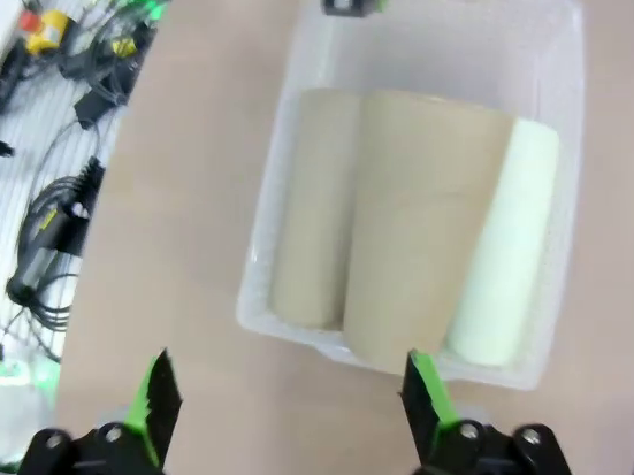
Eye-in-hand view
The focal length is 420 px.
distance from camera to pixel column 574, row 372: 11.6in
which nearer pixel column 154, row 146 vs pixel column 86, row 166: pixel column 154, row 146
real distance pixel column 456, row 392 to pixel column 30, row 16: 34.2in
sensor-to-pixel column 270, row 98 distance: 15.2in
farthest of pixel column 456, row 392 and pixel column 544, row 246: pixel column 456, row 392
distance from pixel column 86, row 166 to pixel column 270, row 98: 13.0in
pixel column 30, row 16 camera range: 22.2in
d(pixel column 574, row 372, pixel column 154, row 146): 17.6in
